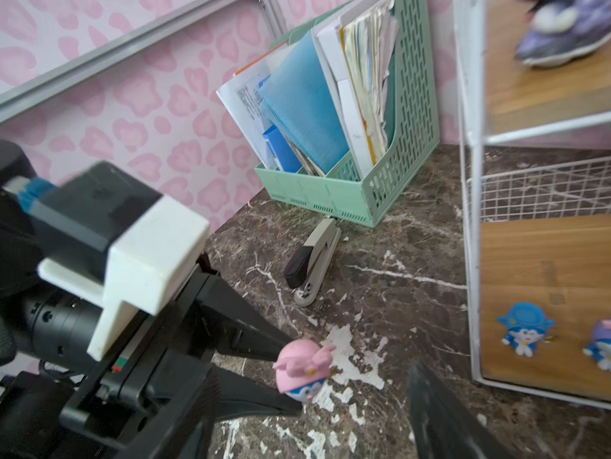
Sideways bump of the blue toy at pixel 526,322 with the gripper: leading edge is right or left, camera view?
Answer: Right
After turning the printed photo 360 degrees, which side of the small pink toy at pixel 303,364 is the purple toy at pixel 610,343 on, left or right?
Answer: Right
From the camera's view, is it untrue that the purple toy at pixel 610,343 is not to the right of the stapler?
Answer: Yes
If someone looks at this photo as it is, which side, left or right, should they search for the blue toy at pixel 526,322?
Answer: Right
Which half of the photo could you skip when looking for the bottom board at pixel 595,268, left or right?
Answer: Left
If they were exactly equal in size, which would fill less of the frame: the small pink toy at pixel 303,364 or the stapler?
Answer: The stapler
